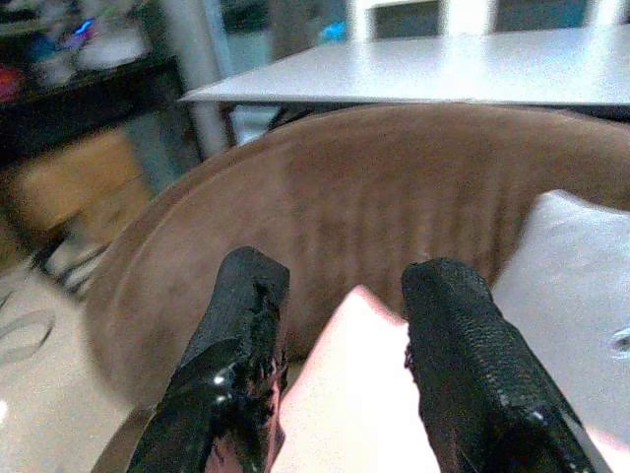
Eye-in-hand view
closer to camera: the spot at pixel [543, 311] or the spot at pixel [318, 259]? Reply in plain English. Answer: The spot at pixel [543, 311] is in front.
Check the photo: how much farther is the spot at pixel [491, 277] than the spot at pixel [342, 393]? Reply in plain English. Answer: 16.4 cm more distance.
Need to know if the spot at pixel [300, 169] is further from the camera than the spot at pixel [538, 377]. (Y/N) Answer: Y
